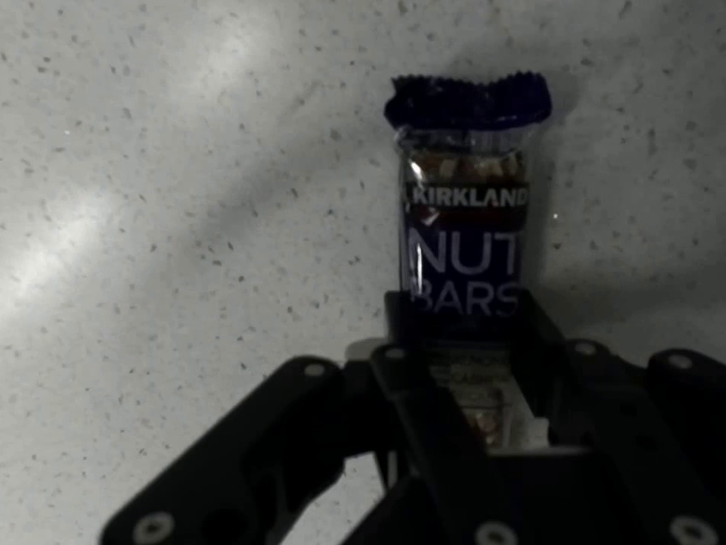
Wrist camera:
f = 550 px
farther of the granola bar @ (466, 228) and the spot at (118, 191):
spot at (118, 191)
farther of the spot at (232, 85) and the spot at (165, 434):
spot at (165, 434)
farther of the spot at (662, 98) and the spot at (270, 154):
spot at (270, 154)
